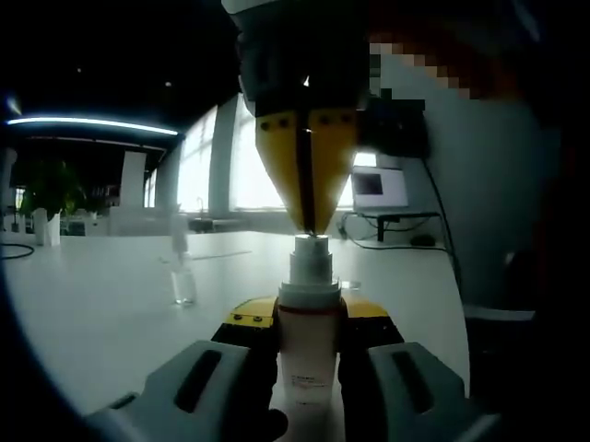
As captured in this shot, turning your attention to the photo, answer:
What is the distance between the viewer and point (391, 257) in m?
0.51

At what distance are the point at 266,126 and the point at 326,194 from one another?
43 mm

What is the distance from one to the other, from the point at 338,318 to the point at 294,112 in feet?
0.32

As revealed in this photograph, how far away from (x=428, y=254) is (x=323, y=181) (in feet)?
1.84

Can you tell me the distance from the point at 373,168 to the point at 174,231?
3.280ft

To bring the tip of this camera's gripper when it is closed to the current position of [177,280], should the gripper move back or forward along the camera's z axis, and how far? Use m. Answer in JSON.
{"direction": "forward", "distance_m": 0.090}

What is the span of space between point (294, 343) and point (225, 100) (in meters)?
3.34

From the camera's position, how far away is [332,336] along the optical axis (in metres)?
0.08

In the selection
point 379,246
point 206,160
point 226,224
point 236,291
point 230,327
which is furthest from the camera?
point 206,160

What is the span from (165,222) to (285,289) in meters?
1.24

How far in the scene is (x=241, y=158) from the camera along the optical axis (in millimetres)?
2238

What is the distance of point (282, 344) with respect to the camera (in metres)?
0.08

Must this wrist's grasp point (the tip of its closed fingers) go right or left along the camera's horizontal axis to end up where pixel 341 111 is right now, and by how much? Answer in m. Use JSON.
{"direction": "right", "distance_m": 0.021}

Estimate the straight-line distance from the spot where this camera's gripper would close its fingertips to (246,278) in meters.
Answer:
0.27

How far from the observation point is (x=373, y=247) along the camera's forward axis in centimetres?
68.6

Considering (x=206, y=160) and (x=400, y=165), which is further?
(x=206, y=160)

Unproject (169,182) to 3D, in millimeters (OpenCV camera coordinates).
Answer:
(-3295, -733, 4069)

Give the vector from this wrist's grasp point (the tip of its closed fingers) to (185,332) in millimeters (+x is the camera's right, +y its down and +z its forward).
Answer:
(-116, 74, 23)

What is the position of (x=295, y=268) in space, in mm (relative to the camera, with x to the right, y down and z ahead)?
(-2, 26, 86)

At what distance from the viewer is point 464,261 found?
0.78m

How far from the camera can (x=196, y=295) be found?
0.827 feet

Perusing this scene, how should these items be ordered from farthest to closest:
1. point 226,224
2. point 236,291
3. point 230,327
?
1. point 226,224
2. point 236,291
3. point 230,327

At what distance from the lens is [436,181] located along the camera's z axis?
0.92m

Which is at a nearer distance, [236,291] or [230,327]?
[230,327]

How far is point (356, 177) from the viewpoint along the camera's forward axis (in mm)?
979

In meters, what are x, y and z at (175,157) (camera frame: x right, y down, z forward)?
(-2.945, -1.275, 3.806)
